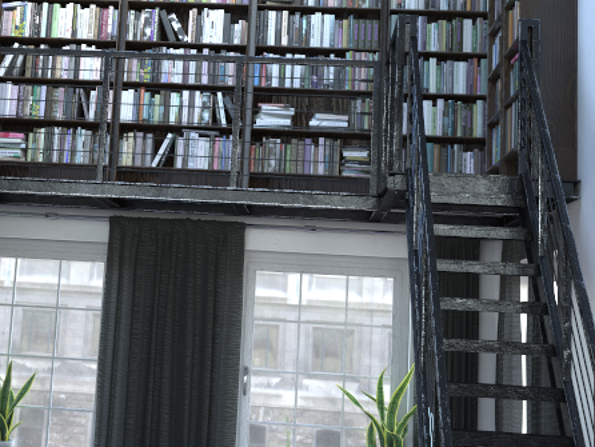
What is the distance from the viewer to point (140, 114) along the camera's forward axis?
7.97 meters

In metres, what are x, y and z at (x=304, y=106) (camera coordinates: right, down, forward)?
(0.05, -0.82, 8.22)

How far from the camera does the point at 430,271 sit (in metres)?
4.75

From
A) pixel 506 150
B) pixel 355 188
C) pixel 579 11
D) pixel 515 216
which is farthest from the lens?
pixel 355 188

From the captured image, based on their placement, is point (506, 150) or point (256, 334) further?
point (256, 334)

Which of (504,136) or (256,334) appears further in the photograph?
(256,334)

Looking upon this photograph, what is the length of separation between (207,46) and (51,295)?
2066 mm

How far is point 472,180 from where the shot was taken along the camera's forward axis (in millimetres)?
6046

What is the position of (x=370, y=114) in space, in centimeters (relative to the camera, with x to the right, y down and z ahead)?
(44, -67, 728)

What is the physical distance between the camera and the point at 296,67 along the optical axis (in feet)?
26.2

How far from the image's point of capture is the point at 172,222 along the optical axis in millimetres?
8072

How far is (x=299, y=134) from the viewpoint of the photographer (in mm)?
8055

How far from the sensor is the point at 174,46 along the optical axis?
8.07 metres

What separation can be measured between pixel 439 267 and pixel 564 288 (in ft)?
2.41

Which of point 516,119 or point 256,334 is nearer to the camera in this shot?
point 516,119

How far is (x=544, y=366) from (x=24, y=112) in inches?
150

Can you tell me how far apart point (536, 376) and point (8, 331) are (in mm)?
3741

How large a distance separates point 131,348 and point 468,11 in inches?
126

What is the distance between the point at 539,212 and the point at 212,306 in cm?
303

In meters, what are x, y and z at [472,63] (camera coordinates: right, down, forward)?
(1.17, -1.07, 7.97)

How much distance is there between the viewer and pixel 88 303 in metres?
8.28

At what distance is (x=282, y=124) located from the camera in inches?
313

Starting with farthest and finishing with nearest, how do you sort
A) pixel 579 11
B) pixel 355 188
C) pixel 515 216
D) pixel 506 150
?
pixel 355 188, pixel 515 216, pixel 506 150, pixel 579 11
